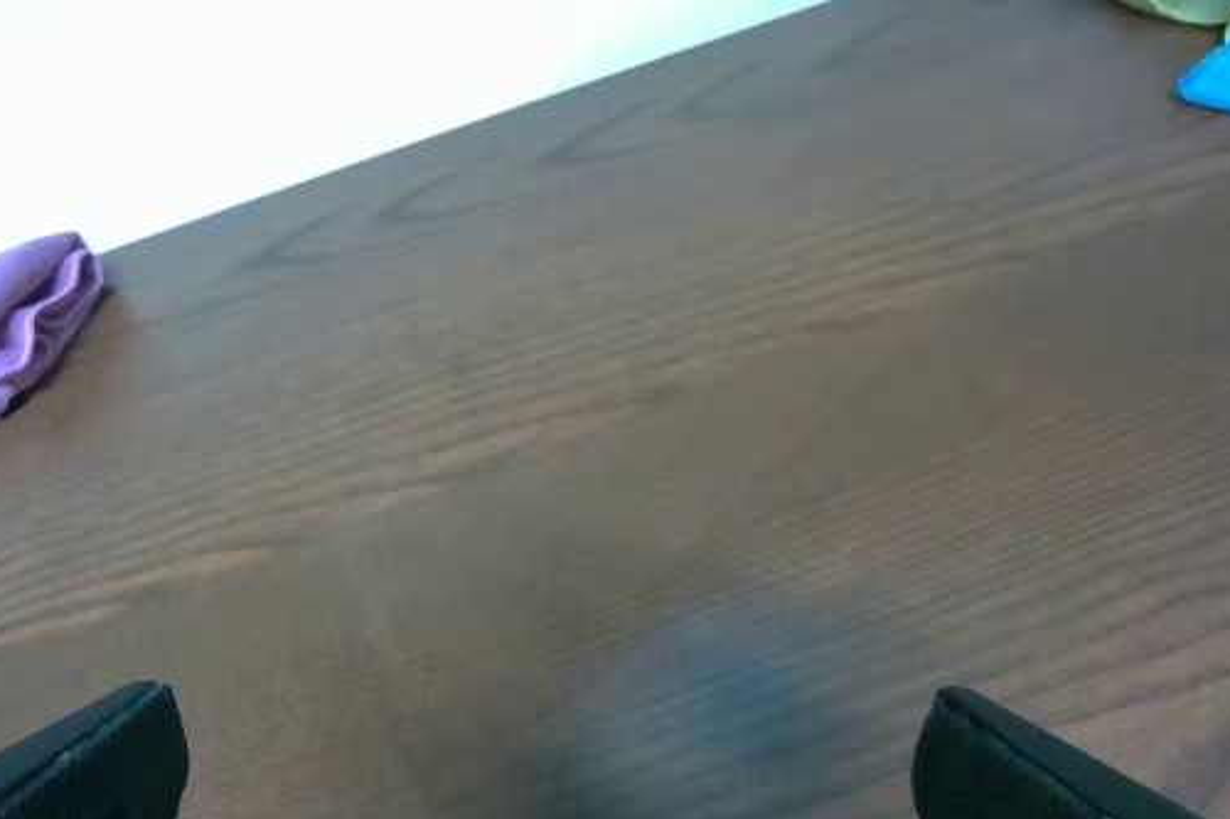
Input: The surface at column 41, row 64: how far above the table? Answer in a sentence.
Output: Its height is 12.1 cm.
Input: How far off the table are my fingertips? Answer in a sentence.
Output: The tips are 13.8 cm up.
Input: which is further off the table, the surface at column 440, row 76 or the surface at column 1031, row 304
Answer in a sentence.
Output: It's the surface at column 440, row 76.
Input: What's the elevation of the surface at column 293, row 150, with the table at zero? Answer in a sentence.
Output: It's 2.2 cm up.
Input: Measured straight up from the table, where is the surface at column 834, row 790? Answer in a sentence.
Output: Its height is 0.0 cm.
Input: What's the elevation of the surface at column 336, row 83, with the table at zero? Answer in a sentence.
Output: Its height is 5.5 cm.
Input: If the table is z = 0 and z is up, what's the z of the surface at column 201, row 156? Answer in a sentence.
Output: It's 3.9 cm up.
